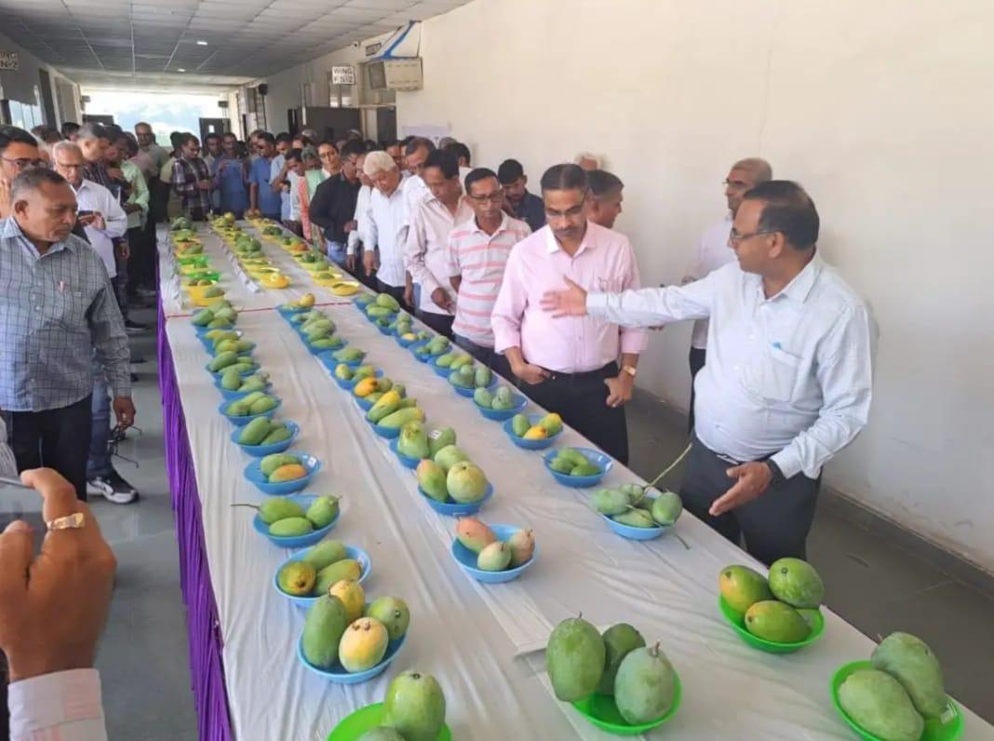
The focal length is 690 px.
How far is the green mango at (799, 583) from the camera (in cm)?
118.7
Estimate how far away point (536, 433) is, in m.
1.935
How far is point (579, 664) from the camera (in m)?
1.002
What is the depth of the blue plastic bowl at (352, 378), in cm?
238.9
